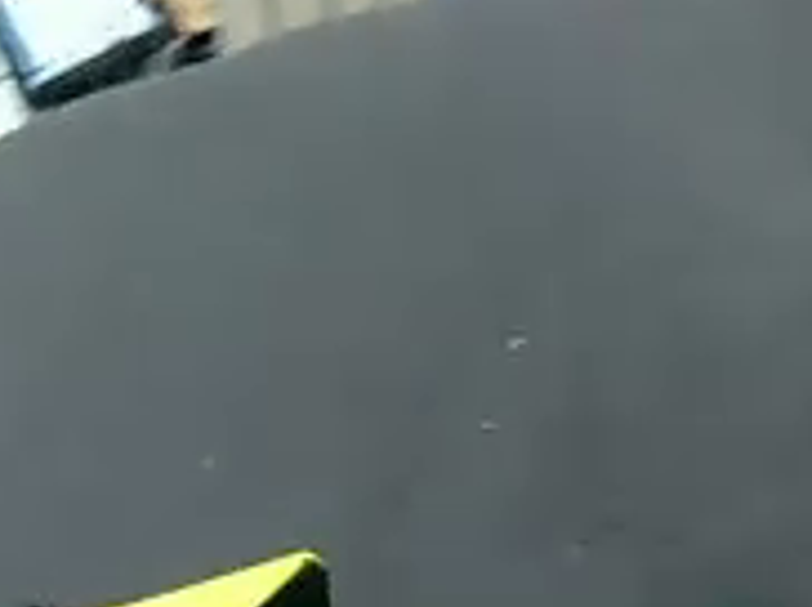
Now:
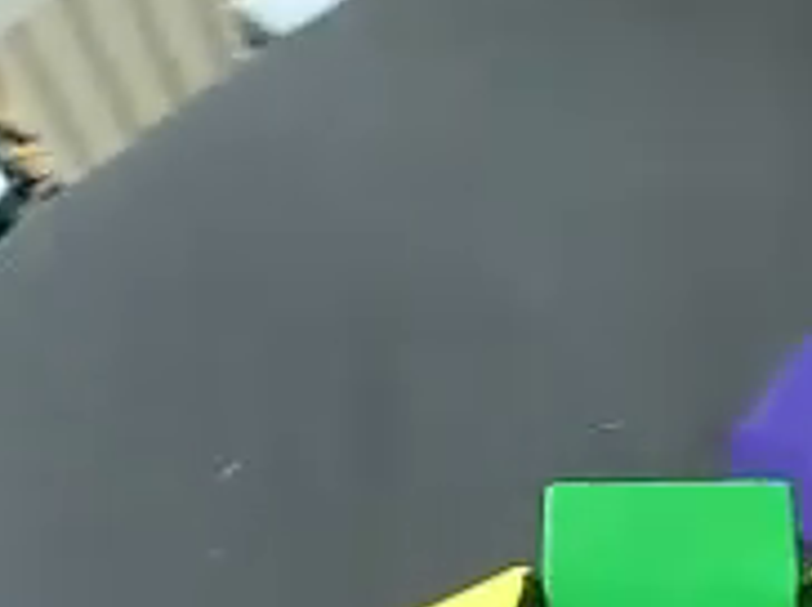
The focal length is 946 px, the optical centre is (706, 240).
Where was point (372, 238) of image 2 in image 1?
[693, 172]
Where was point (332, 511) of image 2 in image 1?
[618, 431]
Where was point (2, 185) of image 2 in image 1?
[146, 24]
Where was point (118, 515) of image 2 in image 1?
[351, 371]
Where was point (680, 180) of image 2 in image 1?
out of view
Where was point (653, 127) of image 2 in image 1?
out of view
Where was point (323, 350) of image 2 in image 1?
[630, 265]
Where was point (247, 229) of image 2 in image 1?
[554, 122]
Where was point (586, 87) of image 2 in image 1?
out of view
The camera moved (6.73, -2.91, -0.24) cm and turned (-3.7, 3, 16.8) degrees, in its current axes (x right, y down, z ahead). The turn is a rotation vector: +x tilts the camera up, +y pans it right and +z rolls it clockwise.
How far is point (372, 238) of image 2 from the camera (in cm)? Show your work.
Match in image 1: (693, 172)
Lens distortion: too large to triangulate
Depth by eye: about 24.5 cm
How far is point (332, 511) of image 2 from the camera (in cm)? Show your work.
Match in image 1: (618, 431)
Lens distortion: too large to triangulate
Depth by eye: about 19.6 cm
